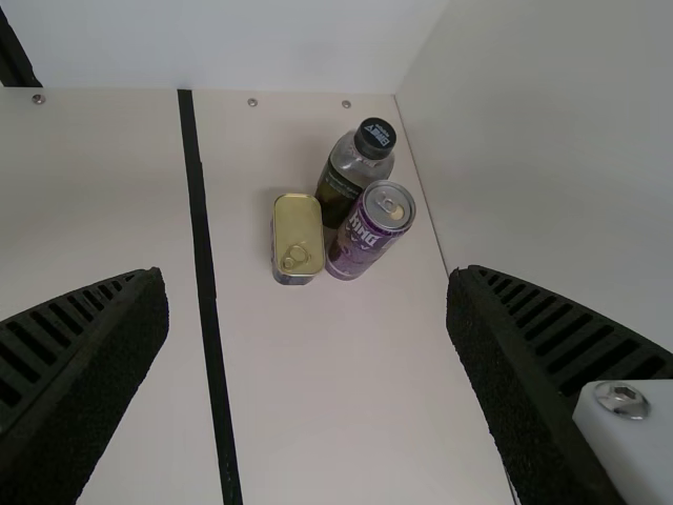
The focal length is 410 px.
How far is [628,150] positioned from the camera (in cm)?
32.4

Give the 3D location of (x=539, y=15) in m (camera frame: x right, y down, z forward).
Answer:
(0.191, -0.223, 0.386)

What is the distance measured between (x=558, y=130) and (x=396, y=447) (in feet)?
1.205

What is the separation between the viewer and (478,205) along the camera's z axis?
49.5 cm

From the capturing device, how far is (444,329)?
0.529 metres

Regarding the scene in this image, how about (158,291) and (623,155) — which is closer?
(158,291)

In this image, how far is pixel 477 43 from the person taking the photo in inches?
18.41

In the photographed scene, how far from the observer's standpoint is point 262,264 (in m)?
0.495

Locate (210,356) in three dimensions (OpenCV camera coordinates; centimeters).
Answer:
(-13.6, 11.2, 44.1)

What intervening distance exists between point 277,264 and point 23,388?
1.272 feet

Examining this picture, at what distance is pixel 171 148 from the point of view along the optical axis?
1.699 feet

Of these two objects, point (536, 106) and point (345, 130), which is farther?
point (345, 130)

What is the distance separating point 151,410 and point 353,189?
0.303m

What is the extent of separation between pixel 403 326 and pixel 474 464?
17.6cm

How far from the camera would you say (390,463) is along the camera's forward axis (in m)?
0.451

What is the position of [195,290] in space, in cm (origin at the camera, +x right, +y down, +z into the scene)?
(-15.9, 4.4, 46.2)

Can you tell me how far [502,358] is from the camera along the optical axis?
7.7cm

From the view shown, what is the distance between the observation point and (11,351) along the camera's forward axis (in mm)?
73

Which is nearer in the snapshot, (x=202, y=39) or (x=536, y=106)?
(x=536, y=106)

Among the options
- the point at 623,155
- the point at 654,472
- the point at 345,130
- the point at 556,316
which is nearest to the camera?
the point at 654,472

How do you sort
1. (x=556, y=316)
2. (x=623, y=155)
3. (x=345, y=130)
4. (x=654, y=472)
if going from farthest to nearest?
(x=345, y=130)
(x=623, y=155)
(x=556, y=316)
(x=654, y=472)

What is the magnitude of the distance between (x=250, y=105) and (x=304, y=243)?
0.236 metres

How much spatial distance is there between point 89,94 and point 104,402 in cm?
55.8
